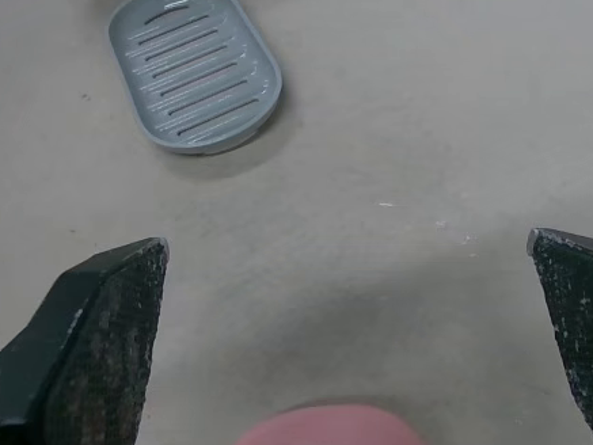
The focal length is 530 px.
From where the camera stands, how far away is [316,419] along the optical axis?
0.116 metres

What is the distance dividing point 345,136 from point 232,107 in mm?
43

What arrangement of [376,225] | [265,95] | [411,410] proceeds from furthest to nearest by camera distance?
[265,95] > [376,225] > [411,410]

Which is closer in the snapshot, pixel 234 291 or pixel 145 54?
pixel 234 291

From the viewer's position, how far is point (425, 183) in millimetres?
164

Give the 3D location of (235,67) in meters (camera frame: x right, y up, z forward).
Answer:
(-0.023, 0.059, 0.201)

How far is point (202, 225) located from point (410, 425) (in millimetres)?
83

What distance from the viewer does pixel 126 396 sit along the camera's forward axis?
0.256 ft

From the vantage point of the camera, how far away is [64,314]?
6.7cm

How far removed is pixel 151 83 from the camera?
203 mm

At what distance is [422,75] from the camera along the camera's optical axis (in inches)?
7.38

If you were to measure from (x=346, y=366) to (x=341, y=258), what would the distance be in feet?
0.104

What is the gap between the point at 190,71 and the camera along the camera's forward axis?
0.202m

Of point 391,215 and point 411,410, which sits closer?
point 411,410

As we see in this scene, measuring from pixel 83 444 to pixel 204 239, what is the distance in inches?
4.03

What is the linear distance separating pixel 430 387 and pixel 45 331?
9.6 centimetres

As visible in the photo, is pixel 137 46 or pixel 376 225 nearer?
pixel 376 225

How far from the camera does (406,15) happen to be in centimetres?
20.5

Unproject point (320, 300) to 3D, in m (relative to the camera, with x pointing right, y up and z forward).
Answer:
(0.007, -0.022, 0.149)

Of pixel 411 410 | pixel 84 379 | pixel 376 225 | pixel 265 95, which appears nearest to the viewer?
pixel 84 379

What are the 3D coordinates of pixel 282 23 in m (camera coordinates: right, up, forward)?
(-0.005, 0.081, 0.213)

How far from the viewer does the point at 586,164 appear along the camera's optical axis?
15.9cm

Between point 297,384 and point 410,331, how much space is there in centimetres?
3.2
